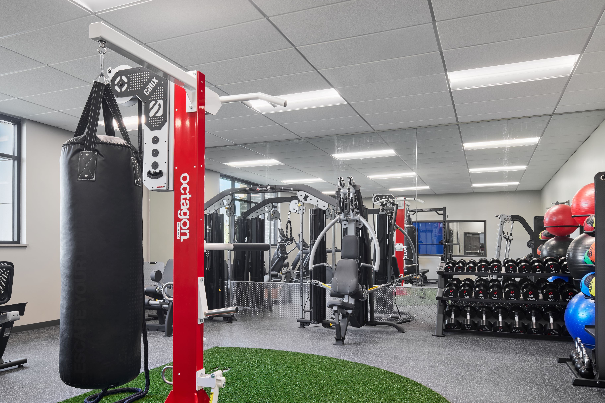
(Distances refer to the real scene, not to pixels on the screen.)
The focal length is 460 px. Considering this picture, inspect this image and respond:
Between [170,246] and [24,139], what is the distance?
3334 millimetres

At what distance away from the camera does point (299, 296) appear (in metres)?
6.89

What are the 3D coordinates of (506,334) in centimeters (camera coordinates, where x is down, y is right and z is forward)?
(155, 238, 541)

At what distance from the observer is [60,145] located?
23.0 feet

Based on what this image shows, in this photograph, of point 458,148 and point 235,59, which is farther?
point 458,148

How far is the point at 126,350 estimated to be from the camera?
184 cm

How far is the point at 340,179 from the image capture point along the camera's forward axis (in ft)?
18.1

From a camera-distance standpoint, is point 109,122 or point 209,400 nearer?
point 109,122

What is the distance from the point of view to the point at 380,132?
7.09 metres

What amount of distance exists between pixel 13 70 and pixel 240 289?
4.24m

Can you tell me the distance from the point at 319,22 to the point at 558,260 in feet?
13.4

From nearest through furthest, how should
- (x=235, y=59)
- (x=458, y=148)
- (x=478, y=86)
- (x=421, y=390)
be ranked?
(x=421, y=390) → (x=235, y=59) → (x=478, y=86) → (x=458, y=148)

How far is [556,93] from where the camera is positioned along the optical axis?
5.36m

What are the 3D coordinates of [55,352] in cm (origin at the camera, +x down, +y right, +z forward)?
(156, -256, 457)

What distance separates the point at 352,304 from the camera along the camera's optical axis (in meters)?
5.17

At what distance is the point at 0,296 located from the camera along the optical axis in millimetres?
3938

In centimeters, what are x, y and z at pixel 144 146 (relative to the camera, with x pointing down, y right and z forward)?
(-33, -95, 271)

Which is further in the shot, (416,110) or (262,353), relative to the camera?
(416,110)

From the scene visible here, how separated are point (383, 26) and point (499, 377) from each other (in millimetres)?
3023

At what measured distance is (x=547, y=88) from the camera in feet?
17.0

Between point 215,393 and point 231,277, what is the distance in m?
4.79

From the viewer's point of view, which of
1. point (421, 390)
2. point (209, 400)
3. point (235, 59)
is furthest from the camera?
point (235, 59)

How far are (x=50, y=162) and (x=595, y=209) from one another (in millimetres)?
6471
